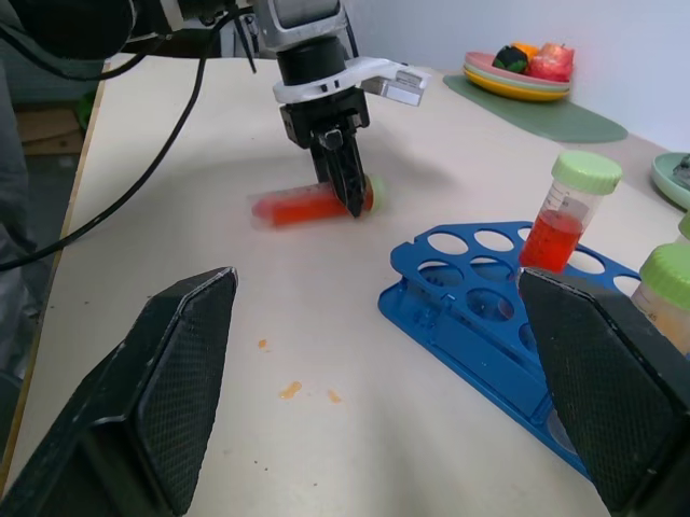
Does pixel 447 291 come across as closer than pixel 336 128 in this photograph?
Yes

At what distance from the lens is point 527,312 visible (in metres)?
0.099

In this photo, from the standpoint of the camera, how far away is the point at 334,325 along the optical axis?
26.4cm

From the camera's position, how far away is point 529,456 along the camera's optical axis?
209mm

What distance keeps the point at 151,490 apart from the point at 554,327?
0.078 m

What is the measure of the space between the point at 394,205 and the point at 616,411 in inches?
12.95

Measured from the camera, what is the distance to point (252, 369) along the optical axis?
23.0 centimetres

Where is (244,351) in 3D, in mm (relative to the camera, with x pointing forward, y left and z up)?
(239, 55, -53)

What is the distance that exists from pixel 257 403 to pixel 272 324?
55 millimetres

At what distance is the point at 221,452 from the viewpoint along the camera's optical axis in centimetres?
19.2

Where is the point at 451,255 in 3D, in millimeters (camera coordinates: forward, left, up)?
(262, -68, 1)

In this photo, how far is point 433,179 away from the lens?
44.2 centimetres

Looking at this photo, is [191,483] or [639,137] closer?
[191,483]

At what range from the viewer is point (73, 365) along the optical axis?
21.8cm

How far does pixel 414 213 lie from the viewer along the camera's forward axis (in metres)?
0.382

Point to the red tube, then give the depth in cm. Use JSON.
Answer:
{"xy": [306, 205], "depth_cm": 34.1}

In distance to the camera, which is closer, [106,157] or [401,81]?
[401,81]

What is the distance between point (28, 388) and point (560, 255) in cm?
29.4
